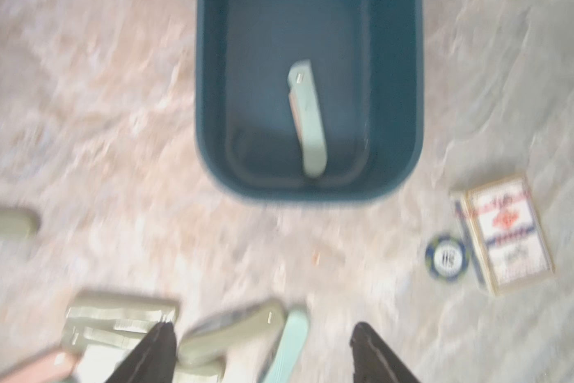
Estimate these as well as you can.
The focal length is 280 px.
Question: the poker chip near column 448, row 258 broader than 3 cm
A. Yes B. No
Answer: A.

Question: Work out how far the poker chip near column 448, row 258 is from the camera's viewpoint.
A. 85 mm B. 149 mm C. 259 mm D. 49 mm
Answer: C.

